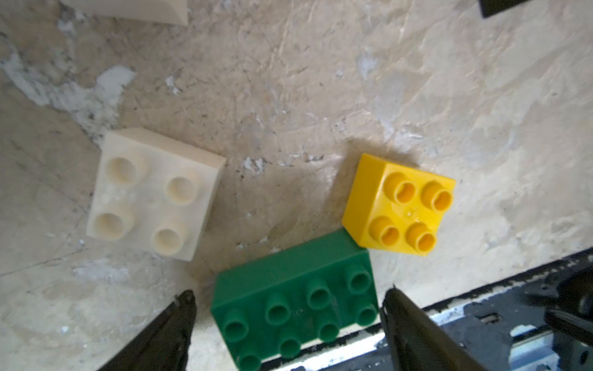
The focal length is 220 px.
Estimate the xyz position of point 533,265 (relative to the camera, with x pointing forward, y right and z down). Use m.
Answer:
(0.136, 0.142, 0.044)

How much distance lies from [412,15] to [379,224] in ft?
0.253

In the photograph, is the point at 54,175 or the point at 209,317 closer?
the point at 54,175

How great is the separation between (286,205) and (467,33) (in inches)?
3.97

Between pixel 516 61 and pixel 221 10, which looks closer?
pixel 221 10

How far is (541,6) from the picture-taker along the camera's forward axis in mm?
93

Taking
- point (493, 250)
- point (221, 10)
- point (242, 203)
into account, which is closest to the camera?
point (221, 10)

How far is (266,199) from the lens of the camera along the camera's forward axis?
95 millimetres

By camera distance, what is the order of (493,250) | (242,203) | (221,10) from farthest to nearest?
(493,250) > (242,203) > (221,10)

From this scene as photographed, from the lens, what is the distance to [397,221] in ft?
0.287

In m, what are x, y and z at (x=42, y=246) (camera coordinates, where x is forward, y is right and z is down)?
(0.085, -0.098, 0.022)

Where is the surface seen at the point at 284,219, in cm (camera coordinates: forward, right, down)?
(10.0, -0.5, 1.4)

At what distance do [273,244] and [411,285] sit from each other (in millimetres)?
80

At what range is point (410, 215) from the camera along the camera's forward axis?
0.088 meters

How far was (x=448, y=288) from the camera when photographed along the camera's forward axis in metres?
0.129

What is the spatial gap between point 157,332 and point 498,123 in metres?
0.160

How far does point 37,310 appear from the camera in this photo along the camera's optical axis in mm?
91

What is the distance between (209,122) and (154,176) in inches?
1.09

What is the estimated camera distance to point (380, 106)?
0.305 feet

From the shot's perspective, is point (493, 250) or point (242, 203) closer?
point (242, 203)

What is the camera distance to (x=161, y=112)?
79 millimetres

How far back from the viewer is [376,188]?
8.2 cm

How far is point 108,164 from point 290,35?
0.071 meters
